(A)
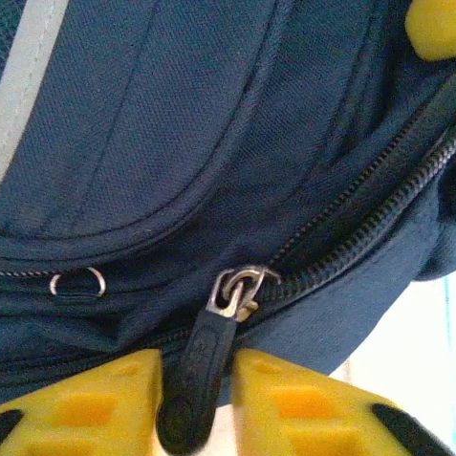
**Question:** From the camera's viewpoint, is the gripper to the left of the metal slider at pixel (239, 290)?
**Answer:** yep

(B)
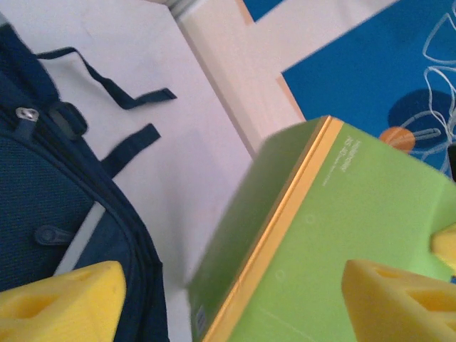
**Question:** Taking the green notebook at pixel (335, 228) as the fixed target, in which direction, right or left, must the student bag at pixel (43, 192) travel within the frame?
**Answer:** right

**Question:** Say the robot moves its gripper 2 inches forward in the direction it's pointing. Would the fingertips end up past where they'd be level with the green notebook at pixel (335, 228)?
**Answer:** nope

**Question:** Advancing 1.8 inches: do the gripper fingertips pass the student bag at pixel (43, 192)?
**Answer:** nope

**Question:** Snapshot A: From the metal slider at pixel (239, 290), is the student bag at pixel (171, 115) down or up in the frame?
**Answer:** up

